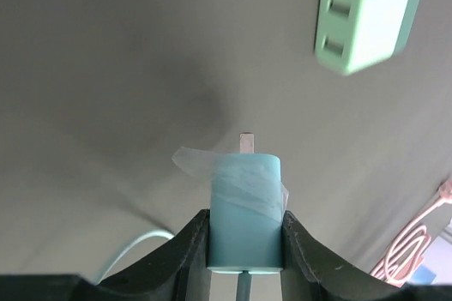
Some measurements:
If you rotated the image a full 360 degrees, which side of the teal plug would the metal prong be on, right or left?
Left.
Scanning the image like a line of English text, which would you come to first, the metal prong or the teal plug?
The metal prong.
